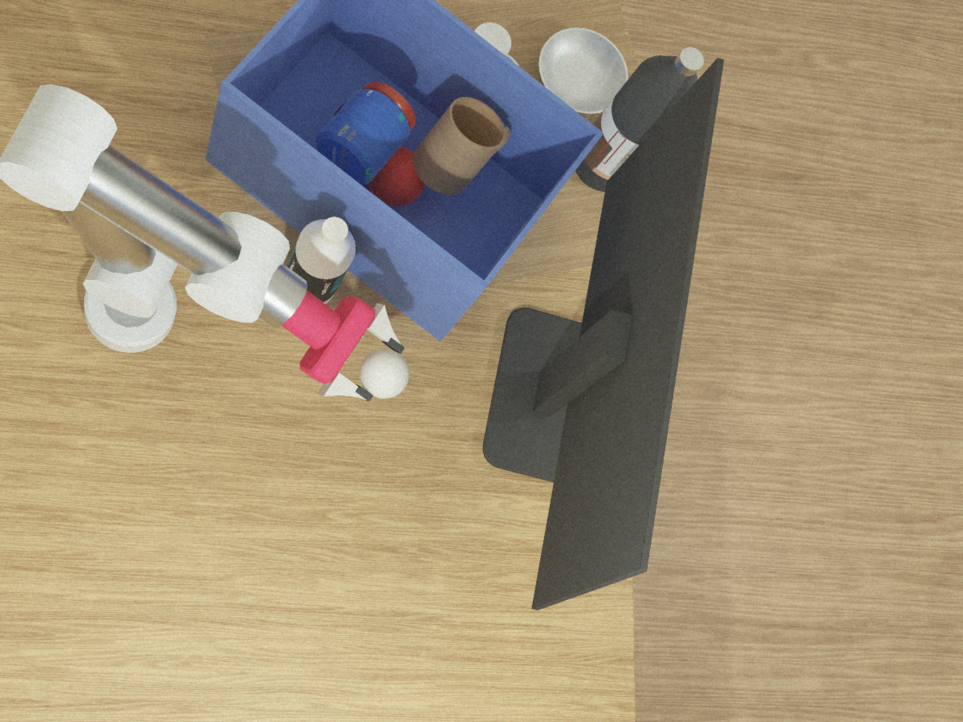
Seen from the camera, the spot at pixel (330, 143) lies at a depth of 1.7 metres.
The mug near (453, 152) sits 1.8 metres from the camera.
The estimated distance from the jar near (367, 131) to the mug near (453, 152) is 0.1 metres.
